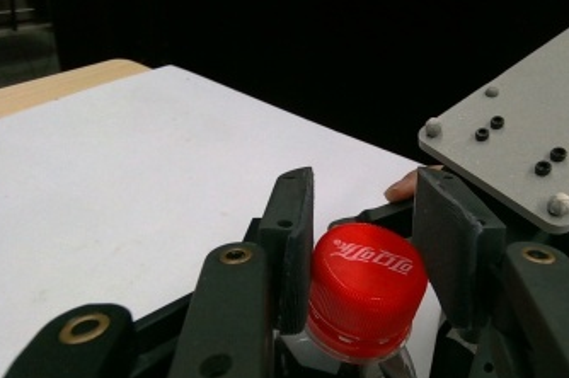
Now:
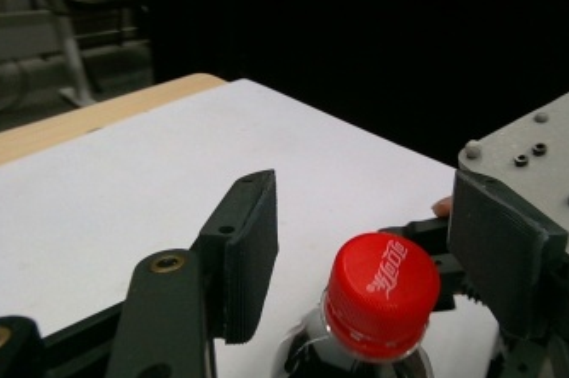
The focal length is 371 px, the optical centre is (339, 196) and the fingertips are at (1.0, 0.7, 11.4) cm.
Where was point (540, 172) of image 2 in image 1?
[502, 145]
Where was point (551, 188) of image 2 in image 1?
[515, 159]
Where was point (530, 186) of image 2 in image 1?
[495, 159]
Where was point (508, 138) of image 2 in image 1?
[465, 114]
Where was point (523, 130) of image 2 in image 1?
[477, 105]
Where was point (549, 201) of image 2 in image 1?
[516, 172]
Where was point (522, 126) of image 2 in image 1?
[475, 102]
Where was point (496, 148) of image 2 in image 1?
[455, 125]
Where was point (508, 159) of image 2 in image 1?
[469, 134]
